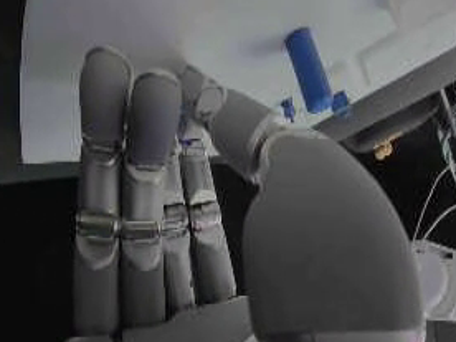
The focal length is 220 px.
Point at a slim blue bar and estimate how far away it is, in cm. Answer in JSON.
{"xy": [306, 60], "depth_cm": 10.9}
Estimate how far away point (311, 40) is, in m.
0.112
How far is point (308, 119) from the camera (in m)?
0.311
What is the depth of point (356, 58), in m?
0.183
